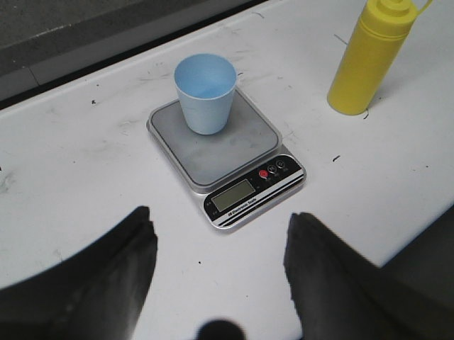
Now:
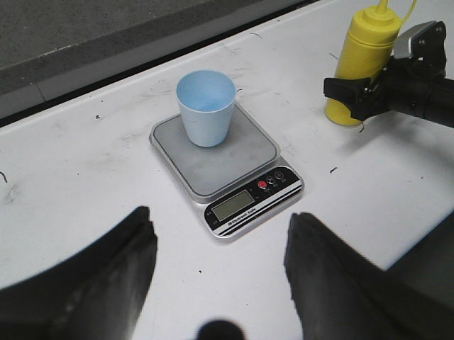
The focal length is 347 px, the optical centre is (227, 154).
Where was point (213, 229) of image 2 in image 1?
[212, 219]
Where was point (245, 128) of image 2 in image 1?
[246, 115]
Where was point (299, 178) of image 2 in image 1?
[300, 167]
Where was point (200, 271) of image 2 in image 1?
[199, 262]
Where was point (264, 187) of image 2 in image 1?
[265, 176]
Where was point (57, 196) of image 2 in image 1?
[53, 185]
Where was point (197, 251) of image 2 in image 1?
[196, 241]
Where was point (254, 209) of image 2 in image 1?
[254, 199]
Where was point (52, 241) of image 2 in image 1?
[48, 231]
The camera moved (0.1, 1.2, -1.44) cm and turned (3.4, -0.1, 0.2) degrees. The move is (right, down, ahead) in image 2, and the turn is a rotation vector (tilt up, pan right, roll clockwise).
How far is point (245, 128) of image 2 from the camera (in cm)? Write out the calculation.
Same point in image 1: (246, 115)
Lens distortion: small
Corrected for the turn = (246, 115) rotated by (-3.4, 0.1, -0.2) degrees = (246, 136)
Parallax in y = 136 - 128 = 8 px, too small to triangulate
Estimated depth ≈ 50.2 cm
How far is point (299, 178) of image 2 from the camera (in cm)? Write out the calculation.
Same point in image 1: (300, 167)
Lens distortion: small
Corrected for the turn = (300, 167) rotated by (-3.4, 0.1, -0.2) degrees = (301, 187)
Parallax in y = 187 - 178 = 9 px, too small to triangulate
Estimated depth ≈ 47.0 cm
